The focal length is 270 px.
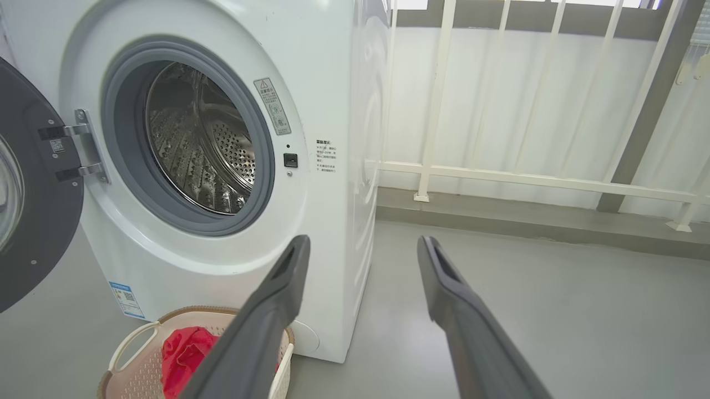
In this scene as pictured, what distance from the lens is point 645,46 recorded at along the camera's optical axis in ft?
2.98

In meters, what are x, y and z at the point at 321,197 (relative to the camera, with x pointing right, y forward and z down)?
(-0.046, 0.401, 0.000)

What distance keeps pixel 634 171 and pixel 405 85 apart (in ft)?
3.31

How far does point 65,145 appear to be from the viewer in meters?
0.43

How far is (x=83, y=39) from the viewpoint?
0.39 meters

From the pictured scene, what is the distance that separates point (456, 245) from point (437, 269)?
3.310 feet

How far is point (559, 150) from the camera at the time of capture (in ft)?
3.59

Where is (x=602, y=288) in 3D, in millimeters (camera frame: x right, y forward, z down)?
(760, 795, 278)

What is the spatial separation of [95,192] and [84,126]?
0.12 m

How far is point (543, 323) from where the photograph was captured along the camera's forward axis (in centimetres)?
67.8

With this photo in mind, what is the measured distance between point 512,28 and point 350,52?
0.97 m

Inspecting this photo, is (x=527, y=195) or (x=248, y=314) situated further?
(x=527, y=195)

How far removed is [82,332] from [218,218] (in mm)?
489

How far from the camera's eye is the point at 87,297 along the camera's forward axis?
0.72 metres

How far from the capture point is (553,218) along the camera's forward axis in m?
1.09

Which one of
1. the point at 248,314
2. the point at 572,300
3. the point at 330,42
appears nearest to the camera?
the point at 248,314

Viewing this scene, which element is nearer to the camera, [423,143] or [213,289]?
[213,289]

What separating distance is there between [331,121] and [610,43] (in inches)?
47.45

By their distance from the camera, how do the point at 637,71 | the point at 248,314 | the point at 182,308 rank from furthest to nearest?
1. the point at 637,71
2. the point at 182,308
3. the point at 248,314

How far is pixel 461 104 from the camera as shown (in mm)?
1091

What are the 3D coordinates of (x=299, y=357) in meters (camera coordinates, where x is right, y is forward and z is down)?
(-0.114, 0.580, 0.343)

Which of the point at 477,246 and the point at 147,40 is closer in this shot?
the point at 147,40

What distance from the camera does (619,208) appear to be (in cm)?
117.2
